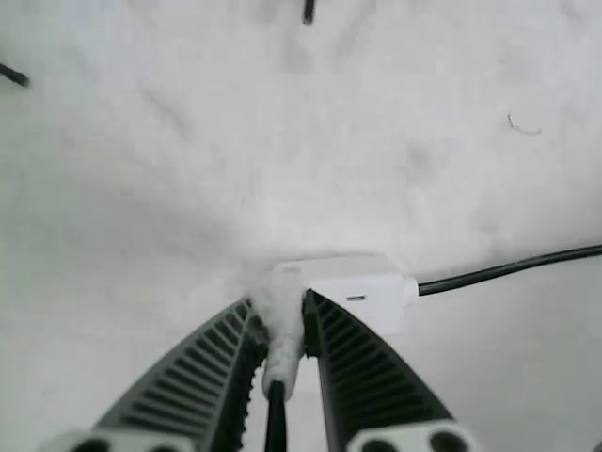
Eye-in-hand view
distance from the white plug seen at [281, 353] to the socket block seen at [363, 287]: 6.1 cm.
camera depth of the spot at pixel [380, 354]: 9.8 cm.
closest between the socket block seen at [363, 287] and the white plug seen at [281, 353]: The white plug.
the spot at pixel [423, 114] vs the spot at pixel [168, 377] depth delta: 5.2 cm.
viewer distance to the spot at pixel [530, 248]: 16.5 cm.
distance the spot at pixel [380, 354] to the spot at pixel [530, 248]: 10.0 cm.
